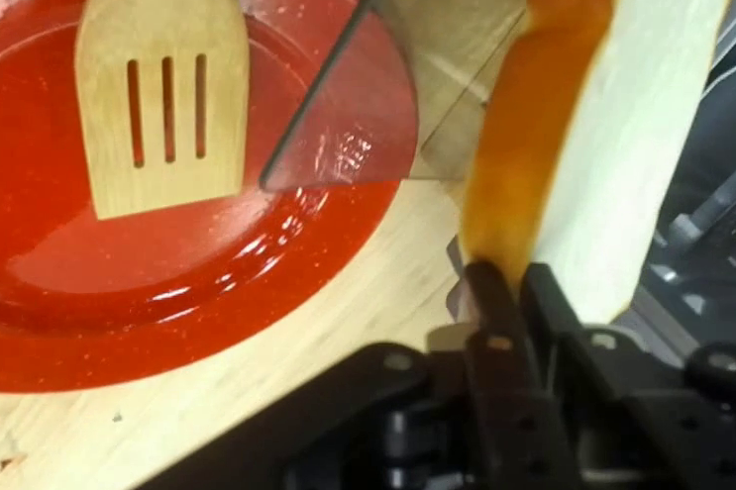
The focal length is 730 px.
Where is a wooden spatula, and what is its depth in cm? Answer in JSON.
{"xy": [166, 101], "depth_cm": 25.8}
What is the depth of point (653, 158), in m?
0.197
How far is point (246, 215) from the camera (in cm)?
36.9
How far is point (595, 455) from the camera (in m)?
0.117
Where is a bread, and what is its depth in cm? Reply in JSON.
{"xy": [621, 92], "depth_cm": 17.1}
